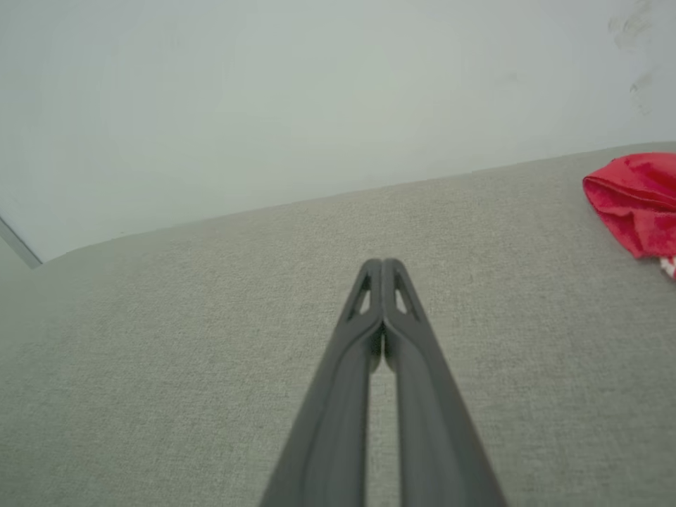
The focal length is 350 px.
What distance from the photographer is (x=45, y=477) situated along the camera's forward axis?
24.8 centimetres

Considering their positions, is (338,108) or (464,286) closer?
(464,286)

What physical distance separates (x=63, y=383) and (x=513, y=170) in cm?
50.6

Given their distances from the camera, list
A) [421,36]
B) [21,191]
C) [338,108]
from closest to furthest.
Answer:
[421,36], [338,108], [21,191]

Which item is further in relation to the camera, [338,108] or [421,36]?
[338,108]

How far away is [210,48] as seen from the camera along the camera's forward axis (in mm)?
610

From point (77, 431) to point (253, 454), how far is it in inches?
6.10

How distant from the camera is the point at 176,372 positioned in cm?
28.2

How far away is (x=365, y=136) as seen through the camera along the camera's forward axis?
63.0 centimetres

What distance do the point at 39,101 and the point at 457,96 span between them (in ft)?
2.746

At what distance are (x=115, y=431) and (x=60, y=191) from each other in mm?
843

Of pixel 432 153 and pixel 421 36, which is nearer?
pixel 421 36

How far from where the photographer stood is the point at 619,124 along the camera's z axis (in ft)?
1.683

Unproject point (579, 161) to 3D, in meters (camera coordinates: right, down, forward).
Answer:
(0.284, -0.109, 0.372)

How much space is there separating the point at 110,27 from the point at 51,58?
158 mm

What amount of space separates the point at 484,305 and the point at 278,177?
1.857ft

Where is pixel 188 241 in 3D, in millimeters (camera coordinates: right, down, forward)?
(-208, -18, 509)

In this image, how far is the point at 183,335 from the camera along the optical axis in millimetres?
315

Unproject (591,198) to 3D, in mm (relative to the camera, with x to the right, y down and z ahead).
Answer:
(223, -48, 277)

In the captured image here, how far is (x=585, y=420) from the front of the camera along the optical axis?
16.0 cm

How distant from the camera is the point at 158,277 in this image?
43.0 centimetres

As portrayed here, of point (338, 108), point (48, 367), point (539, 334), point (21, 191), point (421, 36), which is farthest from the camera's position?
point (21, 191)

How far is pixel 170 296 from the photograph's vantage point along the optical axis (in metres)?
0.381
